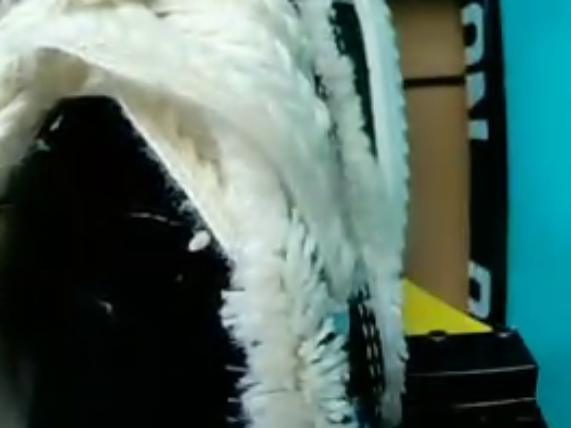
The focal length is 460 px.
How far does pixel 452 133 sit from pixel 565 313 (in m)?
0.073

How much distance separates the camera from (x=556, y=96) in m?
0.089

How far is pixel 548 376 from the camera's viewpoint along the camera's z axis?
0.104 metres

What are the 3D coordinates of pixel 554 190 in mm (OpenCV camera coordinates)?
(63, -4, 95)

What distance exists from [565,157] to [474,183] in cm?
4.7

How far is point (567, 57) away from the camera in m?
0.083

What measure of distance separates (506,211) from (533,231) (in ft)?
0.042

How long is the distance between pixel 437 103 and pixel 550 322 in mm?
80

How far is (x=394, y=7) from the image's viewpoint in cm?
13.7

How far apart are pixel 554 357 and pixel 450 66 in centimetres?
9.7

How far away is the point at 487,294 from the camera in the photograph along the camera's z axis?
0.437 feet

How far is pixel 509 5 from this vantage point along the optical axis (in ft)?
0.335

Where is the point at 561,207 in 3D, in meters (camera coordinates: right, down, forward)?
(0.064, 0.001, 0.094)

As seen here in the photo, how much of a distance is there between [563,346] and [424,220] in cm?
6.7

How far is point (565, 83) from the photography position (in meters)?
0.085

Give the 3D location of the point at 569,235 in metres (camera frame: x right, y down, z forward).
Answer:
(0.064, 0.007, 0.091)

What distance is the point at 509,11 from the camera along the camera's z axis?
10.2 centimetres

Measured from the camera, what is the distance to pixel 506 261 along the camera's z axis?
121 millimetres
